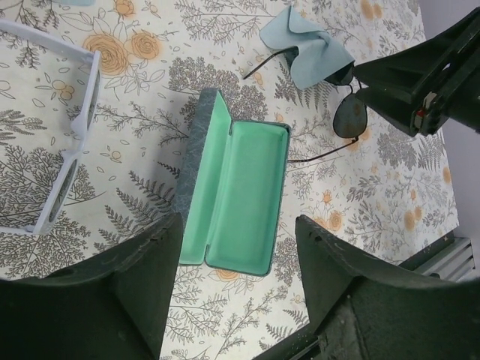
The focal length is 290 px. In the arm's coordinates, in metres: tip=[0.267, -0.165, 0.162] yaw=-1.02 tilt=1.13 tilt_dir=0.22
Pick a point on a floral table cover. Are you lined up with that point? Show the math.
Floral table cover: pixel (380, 193)
Going straight down, the gripper lands at: (145, 224)
Error right in the image: about 0.401 m
Error up in the image: about 0.063 m
Image right, in the arm's axes = (cos(yaw), sin(yaw)) = (cos(-1.02), sin(-1.02)) = (0.523, -0.852)
Image up, in the arm's axes = (-sin(yaw), cos(yaw)) = (0.852, 0.523)
Move = error right * image right + error up * image up = 0.401 * (0.523, -0.852) + 0.063 * (0.852, 0.523) = (0.263, -0.309) m
New position = tip + move = (0.267, -0.165) + (0.263, -0.309) = (0.530, -0.474) m
Distance to move = sqrt(0.263^2 + (-0.309)^2) = 0.406 m
Lined up (within 0.02 m)? 0.406 >= 0.02, so no
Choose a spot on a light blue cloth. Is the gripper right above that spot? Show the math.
Light blue cloth: pixel (322, 56)
Going straight down, the gripper lands at: (145, 224)
Error right in the image: about 0.213 m
Error up in the image: about 0.231 m
Image right, in the arm's axes = (cos(yaw), sin(yaw)) = (cos(-1.02), sin(-1.02)) = (0.523, -0.852)
Image up, in the arm's axes = (-sin(yaw), cos(yaw)) = (0.852, 0.523)
Move = error right * image right + error up * image up = 0.213 * (0.523, -0.852) + 0.231 * (0.852, 0.523) = (0.308, -0.061) m
New position = tip + move = (0.267, -0.165) + (0.308, -0.061) = (0.575, -0.226) m
Distance to move = sqrt(0.308^2 + (-0.061)^2) = 0.314 m
Lined up (within 0.02 m)? 0.314 >= 0.02, so no
